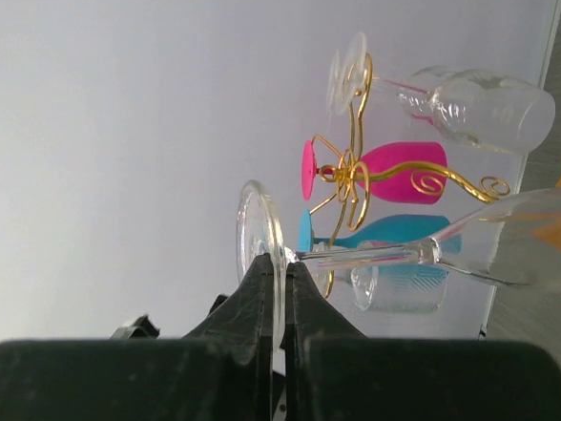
- what is distance between point (172,319) and point (12,265)
Give it in cm.
- about 27.2 cm
- does the camera sit more than 120 cm from point (12,265)
Reply YES or NO.
- NO
- Which lies at a shorter distance from the camera: point (543,320) or point (79,148)?
- point (543,320)
